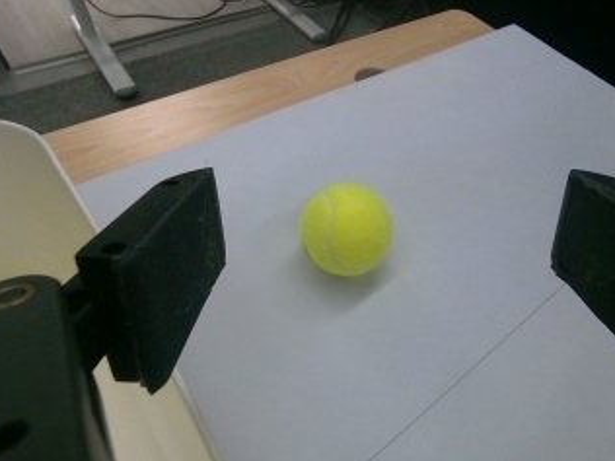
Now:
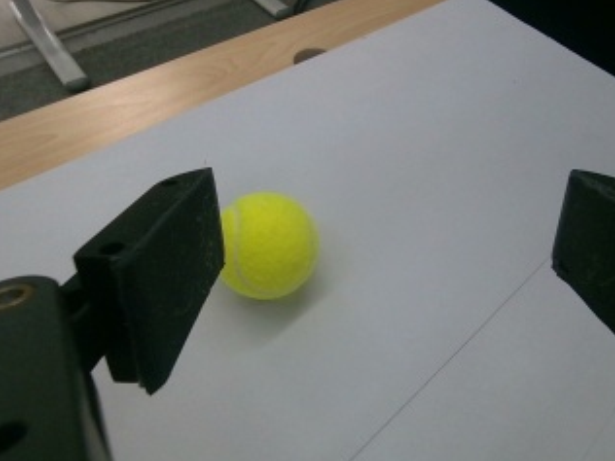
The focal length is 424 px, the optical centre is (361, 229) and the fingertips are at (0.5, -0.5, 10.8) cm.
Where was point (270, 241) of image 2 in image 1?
[359, 222]
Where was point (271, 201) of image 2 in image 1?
[358, 189]
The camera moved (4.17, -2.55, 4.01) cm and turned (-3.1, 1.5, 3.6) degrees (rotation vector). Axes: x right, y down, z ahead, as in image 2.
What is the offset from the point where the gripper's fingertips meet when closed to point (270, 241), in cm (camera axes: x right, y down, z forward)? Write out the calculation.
In image 1: (359, 222)
Lens distortion: small
Corrected for the turn = (359, 222) rotated by (3.1, -1.5, -3.6) degrees = (347, 200)
Shift in x = 347 - 270 = 77 px
Pixels from centre = 347 - 361 = -14 px
Depth = (focal length · move right - pixels from centre · move ahead) / shift = (424 · 4.17 - (-14) · 4.01) / 77 = (1768.08 - (-56.14)) / 77 = 1824.22 / 77 = 23.7 cm
Right of the camera = (x - centre x) · depth / focal length = (270 - 361) · 23.7 / 424 = -5.1 cm
Down from the camera = (y - centre y) · depth / focal length = (241 - 229) · 23.7 / 424 = 0.7 cm
From the fingertips = (right, down, depth) - fingertips = (-5.1, 0.7, 23.7) - (0.5, -0.5, 10.8) = (-5.6, 1.2, 12.9) cm
Between the fingers? no
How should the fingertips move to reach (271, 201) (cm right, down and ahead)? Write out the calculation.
In image 1: (358, 189)
Lens distortion: small
Corrected for the turn = (358, 189) rotated by (3.1, -1.5, -3.6) degrees = (344, 166)
Shift in x = 344 - 271 = 73 px
Pixels from centre = 344 - 361 = -17 px
Depth = (focal length · move right - pixels from centre · move ahead) / shift = (424 · 4.17 - (-17) · 4.01) / 73 = (1768.08 - (-68.17)) / 73 = 1836.25 / 73 = 25.2 cm
Right of the camera = (x - centre x) · depth / focal length = (271 - 361) · 25.2 / 424 = -5.3 cm
Down from the camera = (y - centre y) · depth / focal length = (201 - 229) · 25.2 / 424 = -1.7 cm
From the fingertips = (right, down, depth) - fingertips = (-5.3, -1.7, 25.2) - (0.5, -0.5, 10.8) = (-5.8, -1.2, 14.4) cm
Between the fingers? no
